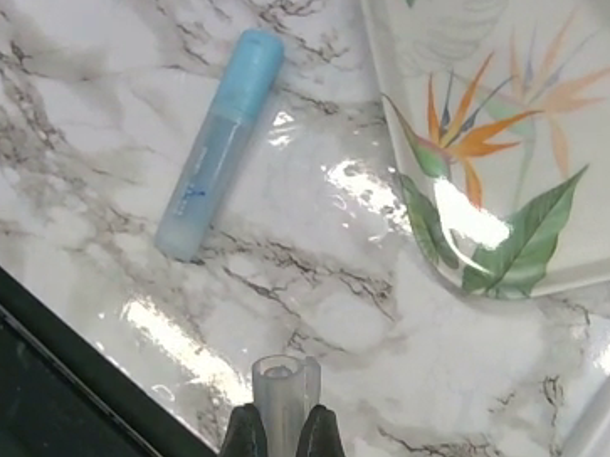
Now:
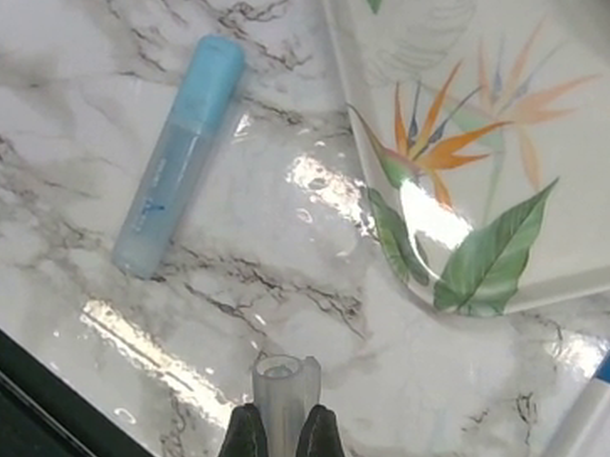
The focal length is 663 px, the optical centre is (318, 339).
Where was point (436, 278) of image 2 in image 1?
[465, 262]
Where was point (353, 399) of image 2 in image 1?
[383, 379]
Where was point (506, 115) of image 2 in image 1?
[537, 103]
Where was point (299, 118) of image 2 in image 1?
[336, 108]
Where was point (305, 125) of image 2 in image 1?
[340, 115]
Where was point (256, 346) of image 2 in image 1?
[290, 327]
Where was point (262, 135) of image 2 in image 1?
[300, 124]
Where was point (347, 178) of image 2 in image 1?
[380, 166]
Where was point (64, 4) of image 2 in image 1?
[115, 2]
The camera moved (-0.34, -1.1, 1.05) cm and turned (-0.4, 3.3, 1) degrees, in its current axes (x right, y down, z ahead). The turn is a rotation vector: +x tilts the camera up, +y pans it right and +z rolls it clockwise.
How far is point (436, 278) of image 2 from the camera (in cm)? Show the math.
In image 1: (465, 262)
Lens distortion: small
Corrected for the turn = (465, 262) rotated by (0.4, -3.3, -1) degrees = (424, 256)
Shift in y = 256 - 278 = -22 px
Pixels from centre = 256 - 339 = -83 px
Depth = (focal length * move down - pixels from centre * move ahead) / shift = (663 * (-1.1) - (-83) * 1.05) / (-22) = (-729.3 - (-87.15)) / (-22) = -642.15 / (-22) = 29.2 cm
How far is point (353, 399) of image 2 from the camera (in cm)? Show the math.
In image 1: (383, 379)
Lens distortion: small
Corrected for the turn = (383, 379) rotated by (0.4, -3.3, -1) degrees = (345, 373)
Shift in y = 373 - 399 = -26 px
Pixels from centre = 373 - 339 = 34 px
Depth = (focal length * move down - pixels from centre * move ahead) / shift = (663 * (-1.1) - 34 * 1.05) / (-26) = (-729.3 - 35.7) / (-26) = -765 / (-26) = 29.4 cm
